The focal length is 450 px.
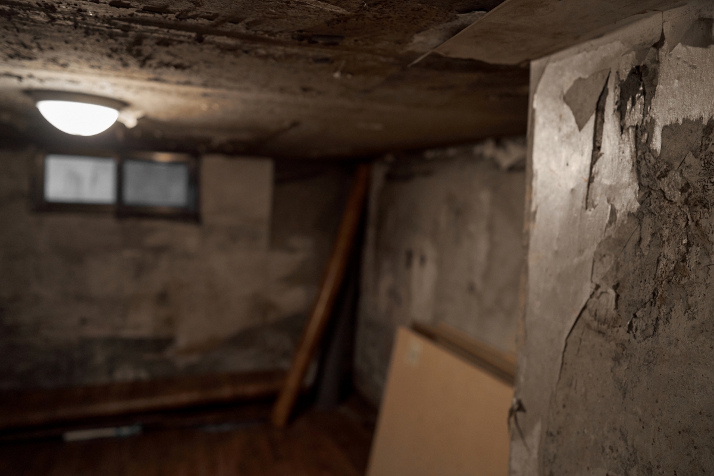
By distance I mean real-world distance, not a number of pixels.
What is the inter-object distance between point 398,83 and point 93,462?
3155 mm

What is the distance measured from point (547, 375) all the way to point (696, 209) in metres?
0.50

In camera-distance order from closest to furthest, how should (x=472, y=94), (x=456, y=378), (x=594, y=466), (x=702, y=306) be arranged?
(x=702, y=306)
(x=594, y=466)
(x=472, y=94)
(x=456, y=378)

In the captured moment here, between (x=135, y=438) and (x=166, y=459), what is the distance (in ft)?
1.44

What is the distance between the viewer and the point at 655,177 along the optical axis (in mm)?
813

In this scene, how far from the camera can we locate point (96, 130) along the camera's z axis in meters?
1.78

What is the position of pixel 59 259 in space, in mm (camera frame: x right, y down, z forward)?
(-2334, 166, 3535)

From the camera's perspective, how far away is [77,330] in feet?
11.9

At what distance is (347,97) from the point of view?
5.49ft

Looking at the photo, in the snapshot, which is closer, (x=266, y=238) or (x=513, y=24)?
(x=513, y=24)

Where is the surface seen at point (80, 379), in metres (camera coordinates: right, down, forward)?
(-2.23, 1.14, 3.64)

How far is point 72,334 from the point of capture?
362 cm

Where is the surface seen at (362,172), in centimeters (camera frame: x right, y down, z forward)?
(4, -58, 399)

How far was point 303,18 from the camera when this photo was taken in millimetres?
962

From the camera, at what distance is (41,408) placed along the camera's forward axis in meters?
3.19

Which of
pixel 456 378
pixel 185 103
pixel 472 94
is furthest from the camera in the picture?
pixel 456 378

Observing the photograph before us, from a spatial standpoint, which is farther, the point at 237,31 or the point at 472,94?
the point at 472,94

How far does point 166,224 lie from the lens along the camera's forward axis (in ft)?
12.4

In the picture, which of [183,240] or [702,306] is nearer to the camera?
[702,306]

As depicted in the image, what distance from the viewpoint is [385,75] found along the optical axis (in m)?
1.37

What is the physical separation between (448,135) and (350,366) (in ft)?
8.94

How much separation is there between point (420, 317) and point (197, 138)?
1.98m

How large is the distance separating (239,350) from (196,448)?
3.19 ft
